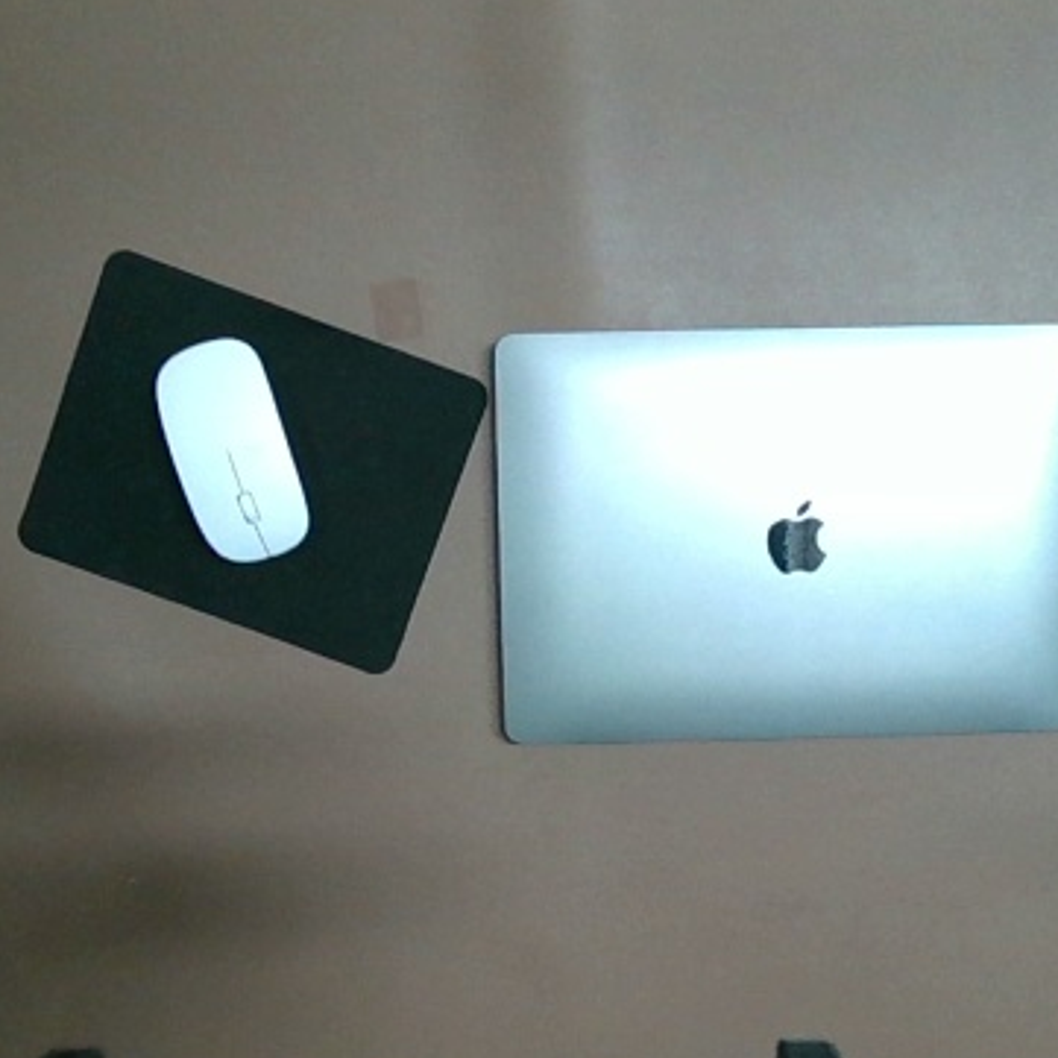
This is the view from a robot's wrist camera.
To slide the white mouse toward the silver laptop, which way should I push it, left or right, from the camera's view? right
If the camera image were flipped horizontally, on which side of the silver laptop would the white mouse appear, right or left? right
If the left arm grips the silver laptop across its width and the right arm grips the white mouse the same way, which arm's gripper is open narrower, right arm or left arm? right arm
